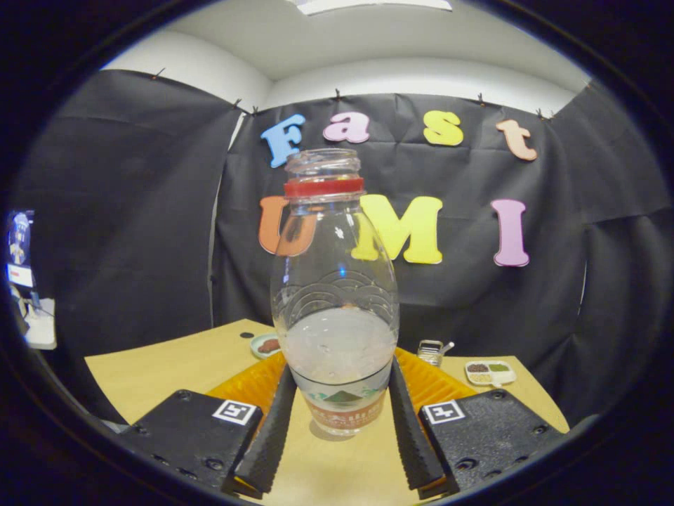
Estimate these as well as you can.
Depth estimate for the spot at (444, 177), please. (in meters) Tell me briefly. In this image, the depth of the spot at (444, 177) is roughly 0.839 meters.
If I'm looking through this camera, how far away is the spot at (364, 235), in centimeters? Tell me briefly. The spot at (364, 235) appears at a camera distance of 9.0 centimeters.
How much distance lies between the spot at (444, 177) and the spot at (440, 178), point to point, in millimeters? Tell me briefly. The real-world distance between the spot at (444, 177) and the spot at (440, 178) is approximately 21 millimeters.
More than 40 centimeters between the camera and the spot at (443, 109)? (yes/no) Yes
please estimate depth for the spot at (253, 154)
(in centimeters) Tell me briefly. The spot at (253, 154) appears at a camera distance of 116.7 centimeters.
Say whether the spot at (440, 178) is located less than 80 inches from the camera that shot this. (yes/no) Yes
